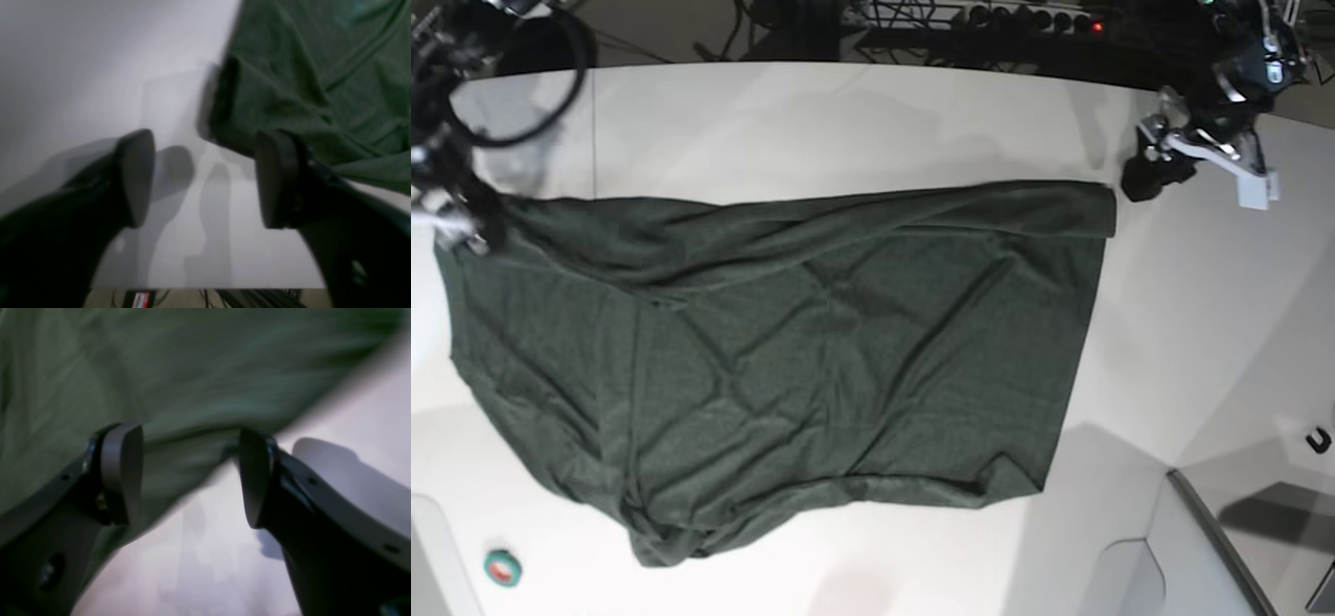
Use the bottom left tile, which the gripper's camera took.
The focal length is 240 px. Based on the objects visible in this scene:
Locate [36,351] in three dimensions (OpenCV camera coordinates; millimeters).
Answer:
(-234, -153, 307)

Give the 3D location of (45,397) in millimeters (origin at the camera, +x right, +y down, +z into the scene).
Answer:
(-226, -91, 312)

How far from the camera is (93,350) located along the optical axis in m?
0.25

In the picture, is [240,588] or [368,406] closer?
[368,406]

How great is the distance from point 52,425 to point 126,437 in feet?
0.95

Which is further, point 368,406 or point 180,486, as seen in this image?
point 180,486

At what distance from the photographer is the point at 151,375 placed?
214mm

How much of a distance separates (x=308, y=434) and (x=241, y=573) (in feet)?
0.41

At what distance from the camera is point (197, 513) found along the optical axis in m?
0.22

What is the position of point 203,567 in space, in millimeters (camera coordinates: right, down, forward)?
(-2, 100, 222)

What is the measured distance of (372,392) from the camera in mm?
145

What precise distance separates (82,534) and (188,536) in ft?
0.52

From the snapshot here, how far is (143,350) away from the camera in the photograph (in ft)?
0.71

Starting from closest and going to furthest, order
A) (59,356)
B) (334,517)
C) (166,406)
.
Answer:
(334,517), (166,406), (59,356)

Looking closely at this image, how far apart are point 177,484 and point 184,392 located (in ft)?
0.27

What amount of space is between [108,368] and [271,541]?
0.23m

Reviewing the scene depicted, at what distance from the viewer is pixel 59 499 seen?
0.214 ft

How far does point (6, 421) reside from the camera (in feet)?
1.28

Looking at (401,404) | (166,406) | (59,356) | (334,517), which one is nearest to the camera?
(334,517)

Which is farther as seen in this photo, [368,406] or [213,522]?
[213,522]

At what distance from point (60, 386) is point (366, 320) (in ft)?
1.04

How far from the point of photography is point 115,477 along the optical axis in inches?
3.26

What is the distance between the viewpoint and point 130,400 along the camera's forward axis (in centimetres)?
23.0
